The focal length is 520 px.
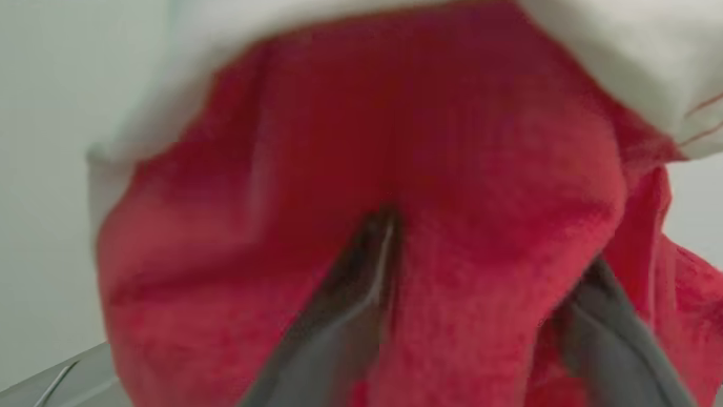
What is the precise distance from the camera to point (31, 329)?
0.633 metres

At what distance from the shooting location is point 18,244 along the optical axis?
61.3cm

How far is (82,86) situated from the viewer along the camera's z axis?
0.614 metres

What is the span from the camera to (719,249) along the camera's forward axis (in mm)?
616

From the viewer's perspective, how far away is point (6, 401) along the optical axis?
64.0 centimetres

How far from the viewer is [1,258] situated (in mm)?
608

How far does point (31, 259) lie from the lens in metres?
0.620
